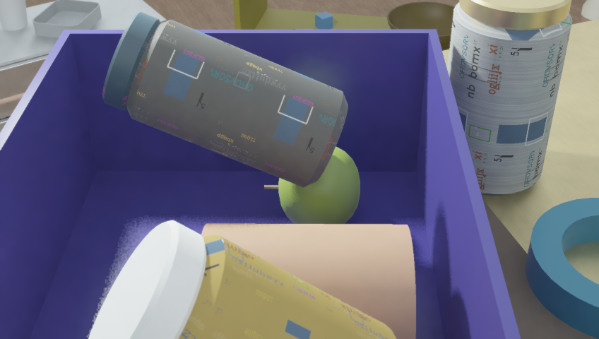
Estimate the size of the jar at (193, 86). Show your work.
True size ≈ 13.8 cm
Opposite edges: (113, 54), (336, 143)
Size in the image = √((336 − 113)² + (143 − 54)²) = 240 px
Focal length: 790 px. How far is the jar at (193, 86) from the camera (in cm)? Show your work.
Depth = focal length × true size ÷ size in the image = 790 × 13.8 ÷ 240 = 45.4 cm
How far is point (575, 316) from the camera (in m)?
0.47
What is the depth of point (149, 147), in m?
0.60
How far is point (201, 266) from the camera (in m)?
0.28
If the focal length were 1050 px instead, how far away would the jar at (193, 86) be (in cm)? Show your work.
Depth = focal length × true size ÷ size in the image = 1050 × 13.8 ÷ 240 = 60.4 cm
